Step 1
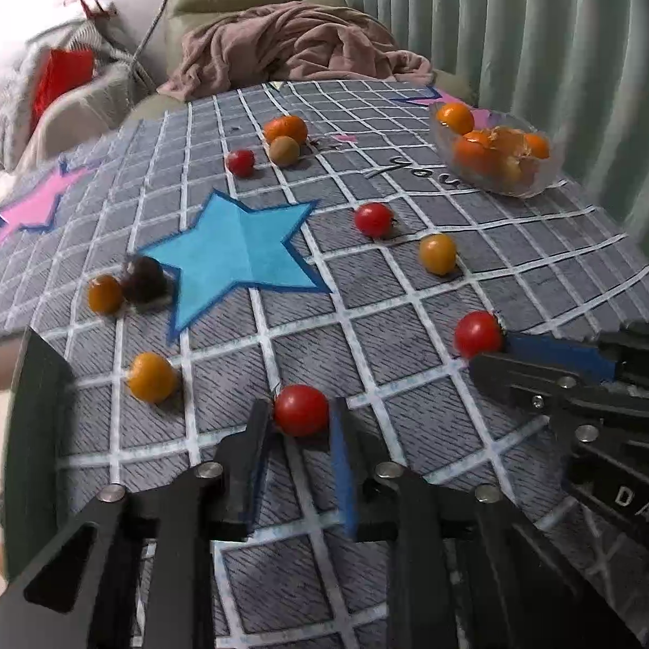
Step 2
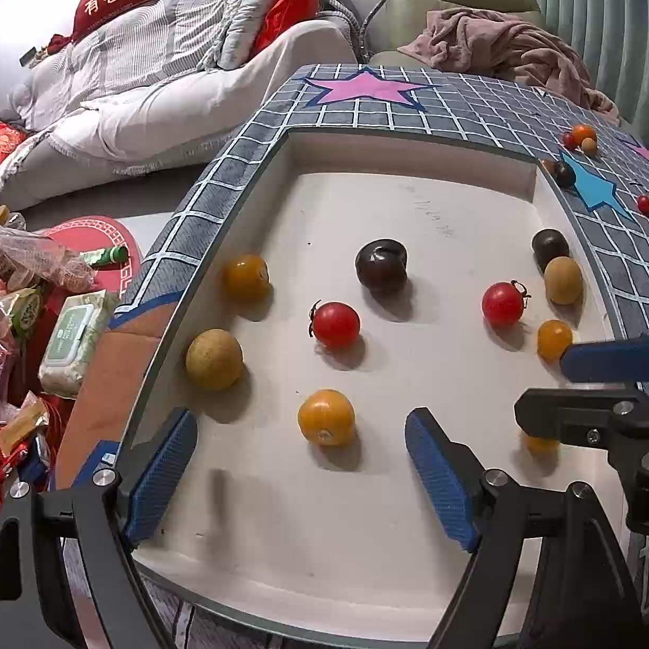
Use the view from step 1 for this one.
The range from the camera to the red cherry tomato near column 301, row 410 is 5 inches.
